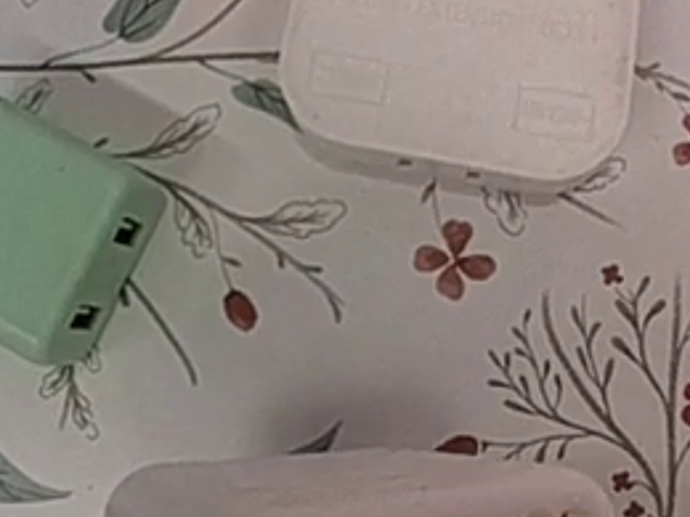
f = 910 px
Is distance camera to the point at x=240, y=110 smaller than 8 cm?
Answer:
nope
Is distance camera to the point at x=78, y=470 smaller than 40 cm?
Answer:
yep
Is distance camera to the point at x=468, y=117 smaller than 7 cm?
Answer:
nope
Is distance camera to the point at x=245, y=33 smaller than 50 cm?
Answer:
yep
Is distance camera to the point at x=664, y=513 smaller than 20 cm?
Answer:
yep
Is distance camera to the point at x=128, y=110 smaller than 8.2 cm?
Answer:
nope
